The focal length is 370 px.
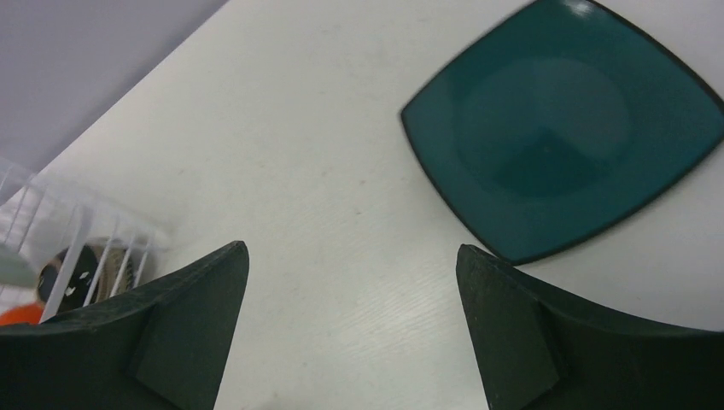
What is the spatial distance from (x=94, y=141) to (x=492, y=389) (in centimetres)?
70.3

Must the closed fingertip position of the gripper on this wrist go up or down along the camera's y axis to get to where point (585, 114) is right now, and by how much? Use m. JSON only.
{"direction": "up", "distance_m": 0.084}

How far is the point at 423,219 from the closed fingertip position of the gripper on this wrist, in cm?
18.6

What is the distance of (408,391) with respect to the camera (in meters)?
0.300

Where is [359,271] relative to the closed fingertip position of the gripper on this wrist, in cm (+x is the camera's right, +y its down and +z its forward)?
(0.4, 4.3, 19.3)

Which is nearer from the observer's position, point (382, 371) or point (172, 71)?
point (382, 371)

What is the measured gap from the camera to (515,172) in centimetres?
28.5

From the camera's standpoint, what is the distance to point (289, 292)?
37.3 centimetres

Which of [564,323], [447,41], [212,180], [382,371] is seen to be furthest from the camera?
[212,180]

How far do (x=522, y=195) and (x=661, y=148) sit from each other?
9.1cm

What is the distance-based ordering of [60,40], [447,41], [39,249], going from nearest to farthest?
[447,41] → [60,40] → [39,249]

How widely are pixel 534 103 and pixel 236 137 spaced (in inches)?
13.06

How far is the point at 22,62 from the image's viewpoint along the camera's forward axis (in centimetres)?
50.1

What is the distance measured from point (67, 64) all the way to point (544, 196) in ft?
2.107

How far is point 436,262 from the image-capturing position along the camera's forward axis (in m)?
0.313

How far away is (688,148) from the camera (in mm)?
235

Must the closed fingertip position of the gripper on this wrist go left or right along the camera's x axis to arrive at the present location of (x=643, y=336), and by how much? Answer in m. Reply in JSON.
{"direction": "right", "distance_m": 0.045}

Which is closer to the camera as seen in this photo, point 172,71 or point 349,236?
point 349,236

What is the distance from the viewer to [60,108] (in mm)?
577

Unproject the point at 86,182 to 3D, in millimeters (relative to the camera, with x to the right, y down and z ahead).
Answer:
(-436, -35, 586)

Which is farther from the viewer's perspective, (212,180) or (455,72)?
(212,180)

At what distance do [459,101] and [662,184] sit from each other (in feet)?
0.509

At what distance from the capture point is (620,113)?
25.8cm

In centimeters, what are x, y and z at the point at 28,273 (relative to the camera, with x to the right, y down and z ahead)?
(-44.9, 9.4, 49.7)

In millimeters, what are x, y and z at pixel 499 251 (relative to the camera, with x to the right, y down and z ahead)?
(104, 35, 274)

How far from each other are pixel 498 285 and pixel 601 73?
0.803ft

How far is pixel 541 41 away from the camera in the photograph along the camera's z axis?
0.294 m
